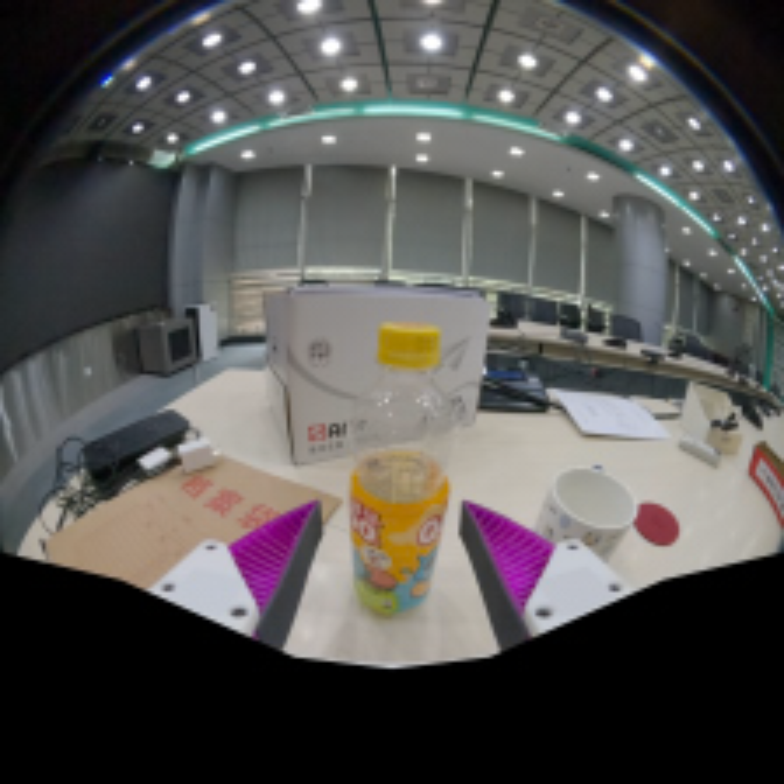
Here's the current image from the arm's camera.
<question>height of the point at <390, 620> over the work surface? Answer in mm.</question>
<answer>0 millimeters</answer>
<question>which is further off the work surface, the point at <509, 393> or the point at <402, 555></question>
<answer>The point at <402, 555></answer>
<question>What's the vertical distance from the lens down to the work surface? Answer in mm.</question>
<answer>231 millimeters</answer>
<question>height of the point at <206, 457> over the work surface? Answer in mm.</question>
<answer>21 millimeters</answer>
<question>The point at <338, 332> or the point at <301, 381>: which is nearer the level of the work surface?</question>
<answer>The point at <301, 381></answer>
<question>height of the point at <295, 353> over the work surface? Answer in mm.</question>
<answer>155 millimeters</answer>
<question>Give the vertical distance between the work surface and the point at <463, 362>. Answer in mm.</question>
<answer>121 millimeters</answer>
